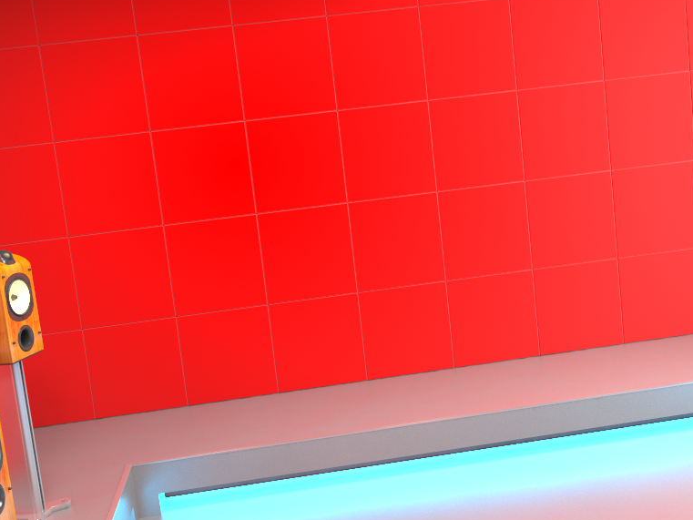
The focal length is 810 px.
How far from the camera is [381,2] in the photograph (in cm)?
430

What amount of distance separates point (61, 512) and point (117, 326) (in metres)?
1.31

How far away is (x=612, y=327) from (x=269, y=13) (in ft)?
8.54

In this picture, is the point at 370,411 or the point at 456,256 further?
the point at 456,256

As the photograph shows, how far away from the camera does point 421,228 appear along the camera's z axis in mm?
4470

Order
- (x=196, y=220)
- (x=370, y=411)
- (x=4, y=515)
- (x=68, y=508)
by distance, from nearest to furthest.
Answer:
(x=4, y=515), (x=68, y=508), (x=370, y=411), (x=196, y=220)

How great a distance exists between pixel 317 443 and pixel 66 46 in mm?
2373

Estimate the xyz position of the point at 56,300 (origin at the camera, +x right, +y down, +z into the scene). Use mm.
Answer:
(-1540, 213, 4247)

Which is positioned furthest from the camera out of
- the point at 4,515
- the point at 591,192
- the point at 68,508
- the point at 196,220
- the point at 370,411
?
the point at 591,192

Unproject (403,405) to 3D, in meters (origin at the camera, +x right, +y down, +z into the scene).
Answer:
(0.28, 0.72, 4.02)

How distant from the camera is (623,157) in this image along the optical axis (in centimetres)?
458

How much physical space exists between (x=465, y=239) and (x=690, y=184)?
4.38ft

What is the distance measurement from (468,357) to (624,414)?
3.15 ft

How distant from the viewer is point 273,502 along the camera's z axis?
365 centimetres

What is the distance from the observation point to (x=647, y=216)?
4.64 meters

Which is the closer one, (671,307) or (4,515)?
(4,515)

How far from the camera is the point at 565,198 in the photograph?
15.0ft

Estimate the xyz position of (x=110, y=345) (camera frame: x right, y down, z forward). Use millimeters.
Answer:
(-1270, 461, 4313)

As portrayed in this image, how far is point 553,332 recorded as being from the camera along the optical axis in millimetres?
4645

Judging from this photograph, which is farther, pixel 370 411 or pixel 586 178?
pixel 586 178

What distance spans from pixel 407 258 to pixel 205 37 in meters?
1.60

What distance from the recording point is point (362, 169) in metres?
4.39

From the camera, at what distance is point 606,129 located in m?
4.55
